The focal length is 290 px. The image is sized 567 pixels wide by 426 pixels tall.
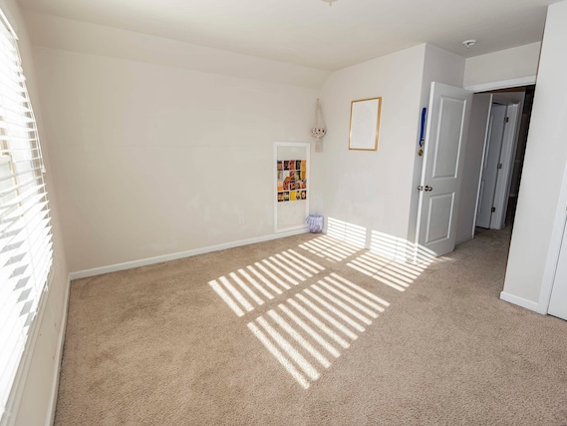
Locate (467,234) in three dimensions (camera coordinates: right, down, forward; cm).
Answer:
(276, 33, 426)

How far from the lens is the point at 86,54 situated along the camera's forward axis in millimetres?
2846

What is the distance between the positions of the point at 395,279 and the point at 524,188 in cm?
141

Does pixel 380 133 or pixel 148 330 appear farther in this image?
pixel 380 133

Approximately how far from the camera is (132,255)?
3.39 meters

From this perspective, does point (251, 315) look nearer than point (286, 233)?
Yes

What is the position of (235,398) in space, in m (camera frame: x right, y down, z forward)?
(-0.26, 1.04, 1.65)

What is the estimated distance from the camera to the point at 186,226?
3658 mm

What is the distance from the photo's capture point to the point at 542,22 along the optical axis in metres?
2.36

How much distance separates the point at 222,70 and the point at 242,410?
3396 mm

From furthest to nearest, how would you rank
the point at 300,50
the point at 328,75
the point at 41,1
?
the point at 328,75
the point at 300,50
the point at 41,1

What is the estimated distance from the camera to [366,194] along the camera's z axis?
388cm

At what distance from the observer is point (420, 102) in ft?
10.2

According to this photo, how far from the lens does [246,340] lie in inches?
84.0

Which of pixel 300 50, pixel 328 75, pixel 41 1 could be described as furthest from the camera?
pixel 328 75

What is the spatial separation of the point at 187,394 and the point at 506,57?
166 inches

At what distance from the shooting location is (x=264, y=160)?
410 centimetres

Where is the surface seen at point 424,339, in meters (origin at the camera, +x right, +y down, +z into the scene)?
(1.03, 0.92, 2.09)

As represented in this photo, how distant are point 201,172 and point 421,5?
272 cm

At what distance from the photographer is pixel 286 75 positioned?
12.8 feet

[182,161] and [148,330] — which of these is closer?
[148,330]

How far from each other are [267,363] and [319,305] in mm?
790

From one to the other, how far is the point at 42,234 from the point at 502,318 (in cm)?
341
